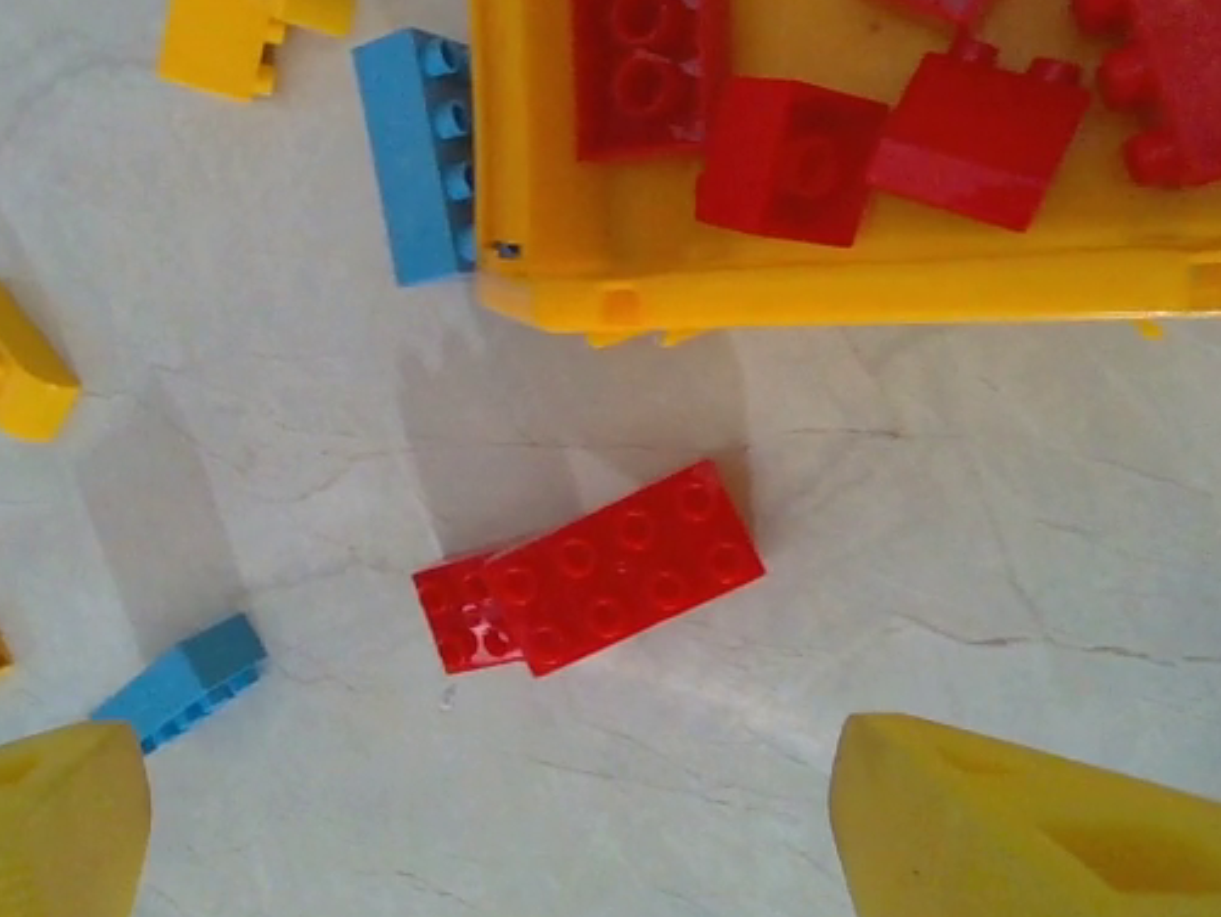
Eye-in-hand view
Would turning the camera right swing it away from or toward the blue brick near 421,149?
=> Away from
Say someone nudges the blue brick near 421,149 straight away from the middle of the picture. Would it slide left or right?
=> Left
